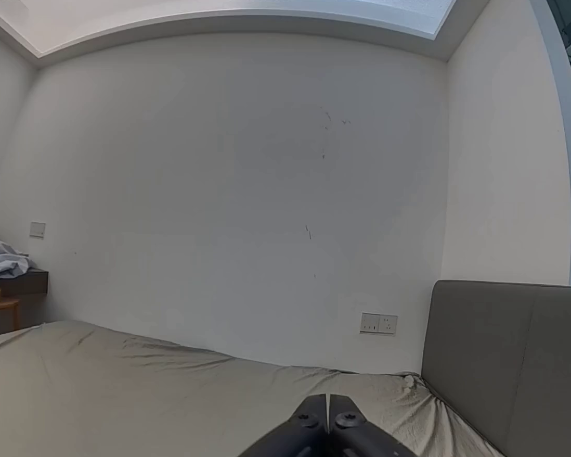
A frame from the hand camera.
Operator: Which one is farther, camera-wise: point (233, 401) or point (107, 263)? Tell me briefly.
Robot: The farther one is point (107, 263).
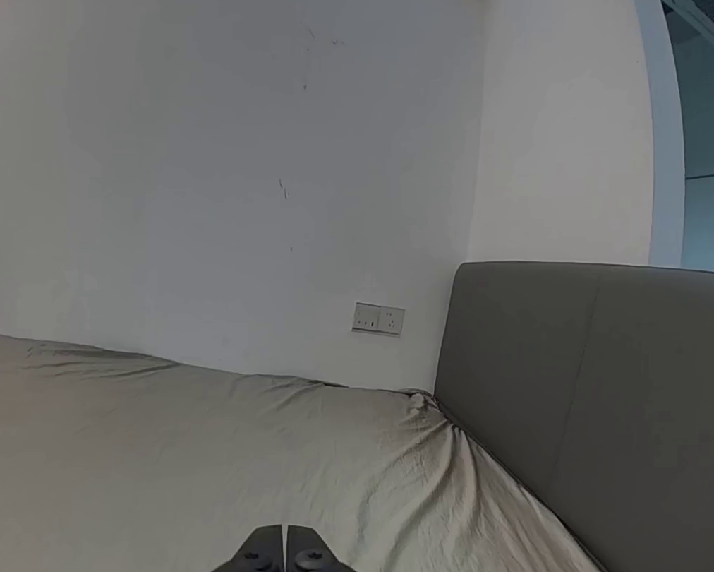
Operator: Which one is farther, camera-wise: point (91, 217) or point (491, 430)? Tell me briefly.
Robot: The farther one is point (91, 217).
